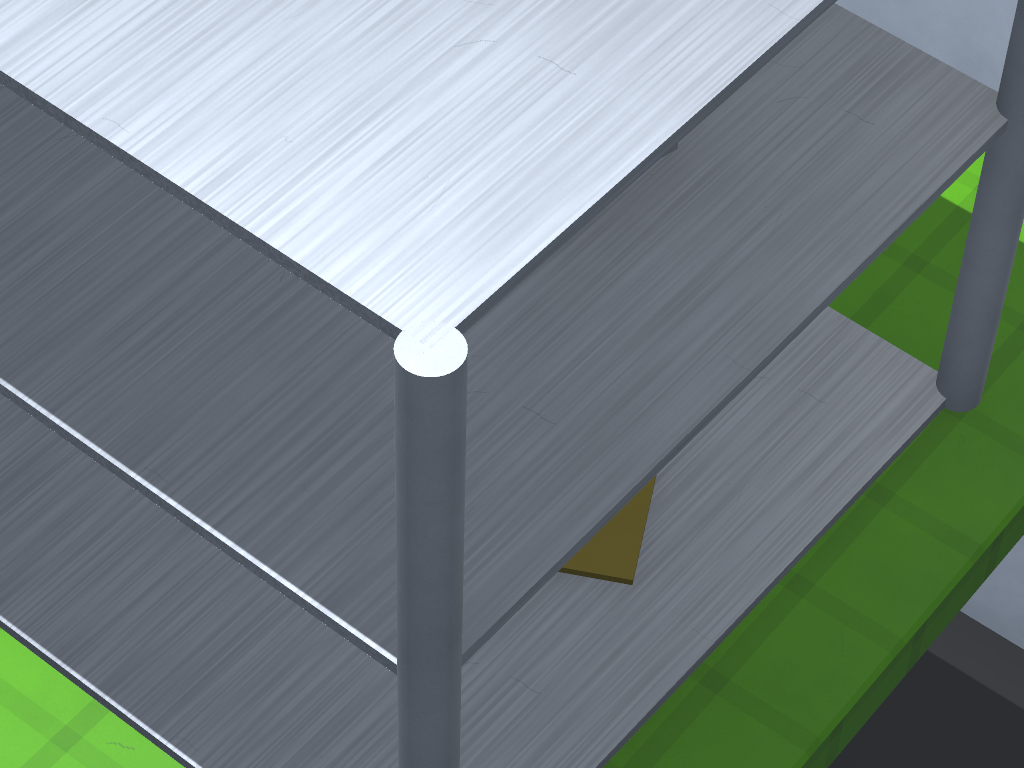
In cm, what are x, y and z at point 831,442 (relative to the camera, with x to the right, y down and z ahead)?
(11.7, 2.1, 103.9)

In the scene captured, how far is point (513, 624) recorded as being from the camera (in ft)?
3.23

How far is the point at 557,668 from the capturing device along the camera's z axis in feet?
3.19

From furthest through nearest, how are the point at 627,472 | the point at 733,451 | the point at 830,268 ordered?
the point at 733,451 → the point at 830,268 → the point at 627,472

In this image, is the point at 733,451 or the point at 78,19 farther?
the point at 733,451

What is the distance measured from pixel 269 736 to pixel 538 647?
0.10m

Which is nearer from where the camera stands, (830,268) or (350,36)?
(350,36)

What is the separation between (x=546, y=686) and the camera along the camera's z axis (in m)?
0.97

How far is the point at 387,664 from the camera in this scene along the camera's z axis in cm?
80.1

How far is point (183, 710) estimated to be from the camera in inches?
37.67

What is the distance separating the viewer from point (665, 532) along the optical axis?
3.314 ft

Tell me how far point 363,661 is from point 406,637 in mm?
212

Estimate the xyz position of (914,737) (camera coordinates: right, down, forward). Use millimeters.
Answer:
(257, 226, 1815)

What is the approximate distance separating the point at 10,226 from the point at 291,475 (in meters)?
0.14

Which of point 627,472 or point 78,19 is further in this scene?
point 627,472

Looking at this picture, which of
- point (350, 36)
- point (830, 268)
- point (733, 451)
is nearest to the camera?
point (350, 36)

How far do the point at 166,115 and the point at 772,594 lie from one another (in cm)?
35.5

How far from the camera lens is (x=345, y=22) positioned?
29.69 inches

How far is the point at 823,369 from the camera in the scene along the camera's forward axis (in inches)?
41.77

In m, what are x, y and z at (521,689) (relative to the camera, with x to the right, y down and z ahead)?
(0.003, 0.104, 0.966)

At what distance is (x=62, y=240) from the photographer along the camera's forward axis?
0.90 metres

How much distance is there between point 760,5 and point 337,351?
18.6cm

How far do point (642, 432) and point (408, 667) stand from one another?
12.2 cm
